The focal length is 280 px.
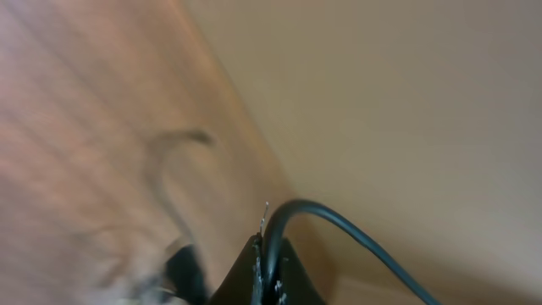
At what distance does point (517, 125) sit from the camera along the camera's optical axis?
0.42 m

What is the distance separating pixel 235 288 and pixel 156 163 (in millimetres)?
453

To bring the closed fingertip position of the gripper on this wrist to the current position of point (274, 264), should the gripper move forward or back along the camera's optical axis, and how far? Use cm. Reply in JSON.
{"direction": "back", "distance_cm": 2.0}

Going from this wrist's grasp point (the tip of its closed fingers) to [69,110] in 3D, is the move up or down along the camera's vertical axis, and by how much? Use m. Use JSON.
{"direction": "up", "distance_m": 0.092}

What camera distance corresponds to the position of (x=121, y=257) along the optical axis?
421mm

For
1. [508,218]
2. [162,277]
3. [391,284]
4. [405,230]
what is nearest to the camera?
[162,277]

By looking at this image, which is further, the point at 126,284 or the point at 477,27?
the point at 126,284

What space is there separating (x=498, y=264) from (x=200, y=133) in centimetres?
74.7

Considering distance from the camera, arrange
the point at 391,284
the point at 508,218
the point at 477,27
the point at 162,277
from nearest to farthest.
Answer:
1. the point at 477,27
2. the point at 162,277
3. the point at 508,218
4. the point at 391,284

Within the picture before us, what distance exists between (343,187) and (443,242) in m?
0.28

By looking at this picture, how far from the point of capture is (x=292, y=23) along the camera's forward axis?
0.44 m

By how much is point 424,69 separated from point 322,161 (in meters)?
0.30

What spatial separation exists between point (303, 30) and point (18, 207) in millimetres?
459

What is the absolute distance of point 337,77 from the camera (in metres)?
0.48

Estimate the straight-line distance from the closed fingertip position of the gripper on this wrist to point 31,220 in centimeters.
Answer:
38.6

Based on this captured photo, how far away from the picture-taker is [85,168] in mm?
385

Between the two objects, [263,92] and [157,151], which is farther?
[263,92]

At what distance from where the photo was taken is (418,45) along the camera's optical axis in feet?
1.27

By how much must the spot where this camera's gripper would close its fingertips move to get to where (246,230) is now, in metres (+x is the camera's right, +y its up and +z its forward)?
(-0.057, -0.149, 0.553)

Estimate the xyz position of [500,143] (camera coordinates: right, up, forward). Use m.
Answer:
(0.375, 0.016, 0.444)

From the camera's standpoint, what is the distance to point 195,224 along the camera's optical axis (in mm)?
531

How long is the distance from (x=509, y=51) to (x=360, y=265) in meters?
0.78

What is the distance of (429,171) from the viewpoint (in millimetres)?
539

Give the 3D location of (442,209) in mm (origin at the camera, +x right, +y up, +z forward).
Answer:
(372, -122, 594)

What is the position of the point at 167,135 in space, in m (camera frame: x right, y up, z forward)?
(-0.186, 0.033, 0.488)

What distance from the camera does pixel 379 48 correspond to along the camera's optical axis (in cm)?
41.3

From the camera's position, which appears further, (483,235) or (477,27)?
(483,235)
